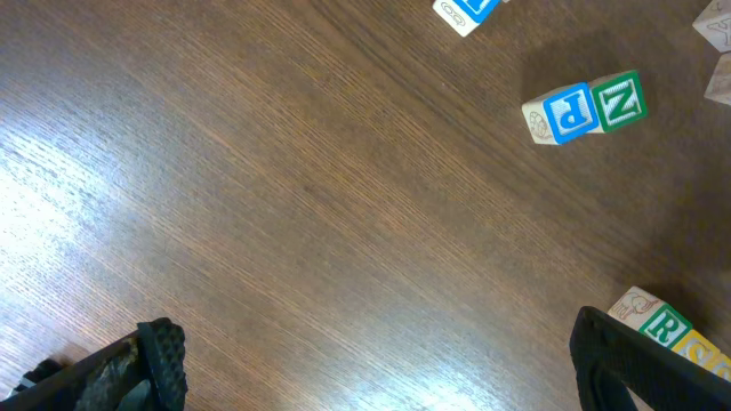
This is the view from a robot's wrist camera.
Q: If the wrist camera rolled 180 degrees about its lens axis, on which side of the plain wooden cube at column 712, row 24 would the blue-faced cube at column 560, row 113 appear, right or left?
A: right
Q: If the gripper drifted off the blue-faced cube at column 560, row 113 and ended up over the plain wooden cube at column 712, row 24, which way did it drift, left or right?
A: right
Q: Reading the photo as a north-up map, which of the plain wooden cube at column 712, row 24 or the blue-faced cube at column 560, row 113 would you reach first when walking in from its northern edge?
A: the plain wooden cube
